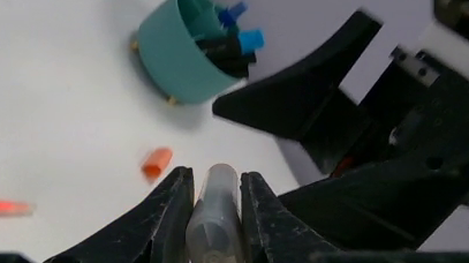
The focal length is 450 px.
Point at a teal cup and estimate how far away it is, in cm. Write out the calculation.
Location: (176, 65)
Edge pixels: (151, 78), (221, 25)
Size in the image = √((221 − 151)² + (78 − 25)²) = 88 px
True size ≈ 11.4 cm
Depth = focal length × true size / size in the image = 450 × 11.4 / 88 = 58.3 cm
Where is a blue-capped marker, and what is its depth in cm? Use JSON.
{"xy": [227, 15], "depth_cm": 59.2}
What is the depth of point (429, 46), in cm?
27.5
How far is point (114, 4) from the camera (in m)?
0.633
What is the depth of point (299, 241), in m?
0.085
